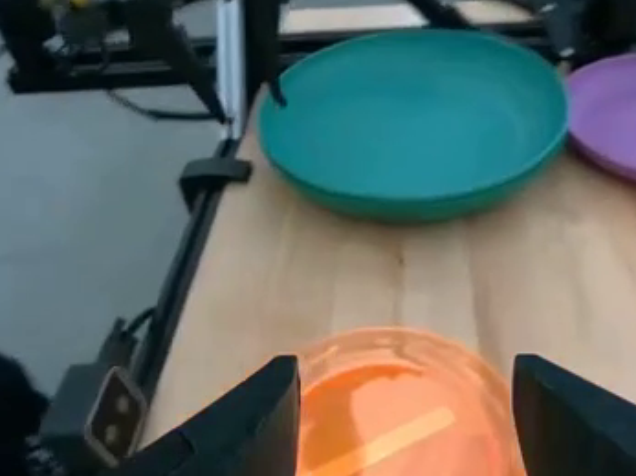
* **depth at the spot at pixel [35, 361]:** 141 cm
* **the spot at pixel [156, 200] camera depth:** 183 cm
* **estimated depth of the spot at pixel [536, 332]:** 36 cm
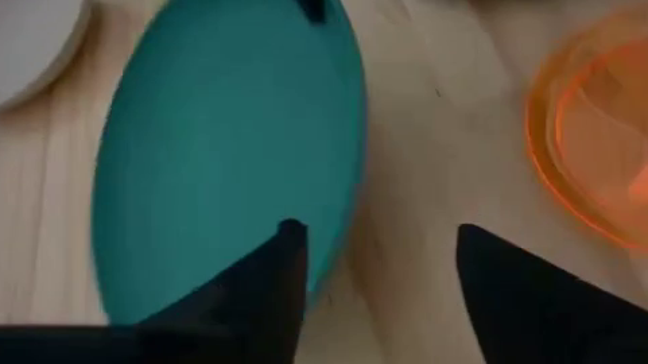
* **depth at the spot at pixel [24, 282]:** 35 cm
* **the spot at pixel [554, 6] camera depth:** 27 cm
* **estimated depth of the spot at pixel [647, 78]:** 23 cm
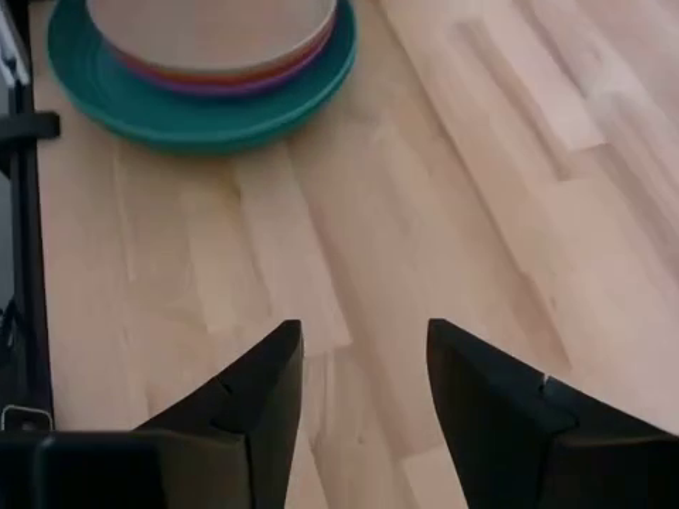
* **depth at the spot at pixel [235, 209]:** 36 cm
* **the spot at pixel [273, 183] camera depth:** 37 cm
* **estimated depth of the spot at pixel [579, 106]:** 42 cm
